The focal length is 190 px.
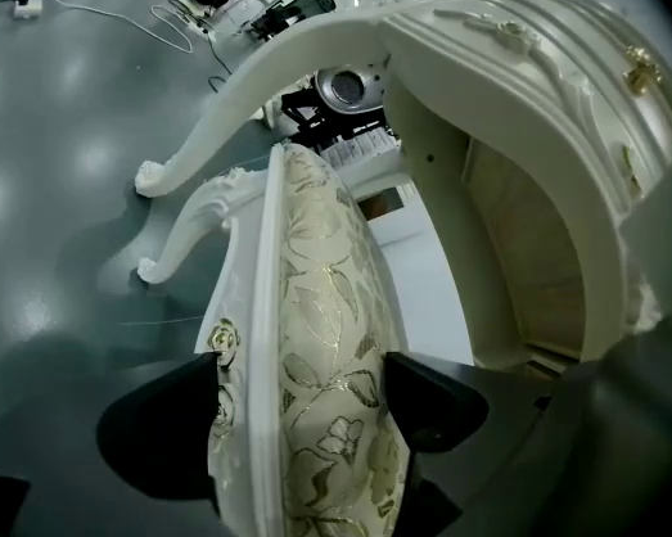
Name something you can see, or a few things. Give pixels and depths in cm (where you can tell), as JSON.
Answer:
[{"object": "curved table leg", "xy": [222, 104], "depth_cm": 20.0}, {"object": "stool", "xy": [318, 279]}]

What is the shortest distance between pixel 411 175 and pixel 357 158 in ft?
4.785

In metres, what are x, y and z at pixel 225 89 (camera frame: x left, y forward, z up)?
(0.151, 0.185, 0.259)

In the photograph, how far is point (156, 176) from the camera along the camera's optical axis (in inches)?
10.98

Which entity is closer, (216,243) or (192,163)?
(192,163)

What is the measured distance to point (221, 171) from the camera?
575 mm

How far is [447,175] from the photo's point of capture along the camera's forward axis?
0.376m

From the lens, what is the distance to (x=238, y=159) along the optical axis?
2.239ft

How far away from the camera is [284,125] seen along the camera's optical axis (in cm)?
131.6

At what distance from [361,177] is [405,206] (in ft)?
3.506

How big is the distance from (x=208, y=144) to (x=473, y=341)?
23.85 inches

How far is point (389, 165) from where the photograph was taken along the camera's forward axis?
17.05 inches

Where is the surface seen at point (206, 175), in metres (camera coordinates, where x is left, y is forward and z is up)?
(0.420, 0.507, 0.307)

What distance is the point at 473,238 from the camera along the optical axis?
1.154 feet

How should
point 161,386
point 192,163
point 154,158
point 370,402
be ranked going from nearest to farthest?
point 161,386
point 370,402
point 192,163
point 154,158

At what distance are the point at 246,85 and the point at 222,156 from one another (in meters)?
0.550

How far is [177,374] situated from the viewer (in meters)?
0.059

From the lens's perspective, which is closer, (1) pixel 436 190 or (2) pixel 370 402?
(2) pixel 370 402
